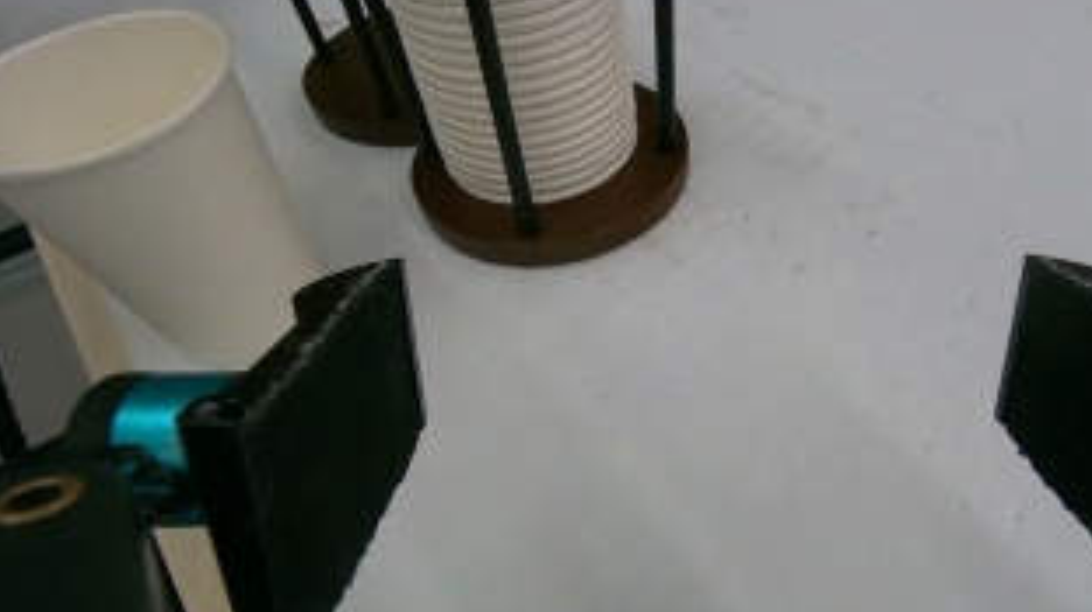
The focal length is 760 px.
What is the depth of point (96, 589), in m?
0.054
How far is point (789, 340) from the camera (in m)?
0.238
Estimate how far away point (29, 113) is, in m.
0.214
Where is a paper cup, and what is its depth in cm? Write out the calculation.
Location: (96, 124)
Edges: (78, 262), (229, 69)
Apparent size = √((229 - 78)² + (262 - 69)²) = 245 px
True size ≈ 6.7 cm
Depth = focal length · true size / apparent size = 760 · 6.7 / 245 = 20.8 cm
